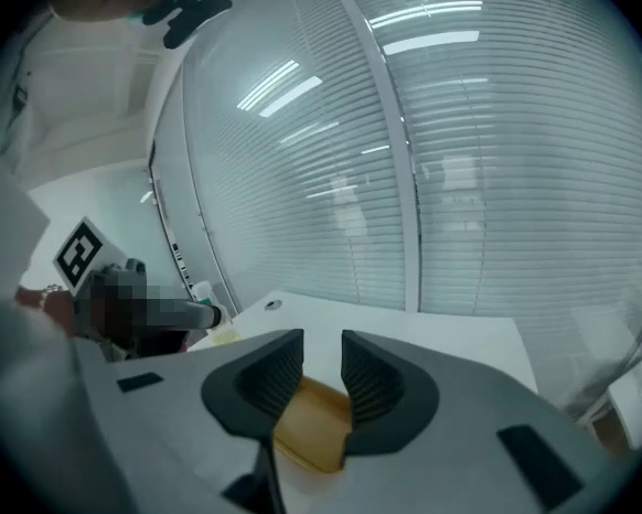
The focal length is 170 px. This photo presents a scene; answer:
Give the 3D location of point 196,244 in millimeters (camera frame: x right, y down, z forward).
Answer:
(-958, -93, 1125)

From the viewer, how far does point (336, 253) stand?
497 mm

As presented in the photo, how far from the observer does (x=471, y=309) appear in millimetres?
324

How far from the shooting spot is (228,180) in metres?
0.653

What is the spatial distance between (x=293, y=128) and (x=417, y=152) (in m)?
0.346

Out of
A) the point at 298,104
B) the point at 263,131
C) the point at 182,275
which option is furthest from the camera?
the point at 182,275

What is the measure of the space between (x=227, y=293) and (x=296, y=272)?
2.495 ft

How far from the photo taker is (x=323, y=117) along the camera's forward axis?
0.356m

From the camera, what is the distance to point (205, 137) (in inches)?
25.51

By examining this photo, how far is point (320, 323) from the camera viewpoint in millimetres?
449

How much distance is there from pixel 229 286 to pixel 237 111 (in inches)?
38.69

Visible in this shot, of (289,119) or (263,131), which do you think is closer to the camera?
(289,119)

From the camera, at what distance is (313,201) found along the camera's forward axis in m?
0.471

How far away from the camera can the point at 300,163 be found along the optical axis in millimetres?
445

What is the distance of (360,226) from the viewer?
0.424 meters

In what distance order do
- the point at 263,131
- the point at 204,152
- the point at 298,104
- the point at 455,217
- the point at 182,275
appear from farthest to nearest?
the point at 182,275 → the point at 204,152 → the point at 263,131 → the point at 298,104 → the point at 455,217

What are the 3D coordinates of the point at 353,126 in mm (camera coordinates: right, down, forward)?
(75, -312, 330)

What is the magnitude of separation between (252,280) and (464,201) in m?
0.909

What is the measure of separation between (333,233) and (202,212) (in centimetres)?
90.9

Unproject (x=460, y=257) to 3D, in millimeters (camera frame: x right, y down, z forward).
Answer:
(316, 3, 309)

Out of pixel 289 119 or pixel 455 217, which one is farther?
pixel 289 119

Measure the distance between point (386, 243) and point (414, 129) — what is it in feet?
0.885

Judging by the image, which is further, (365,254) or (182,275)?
(182,275)
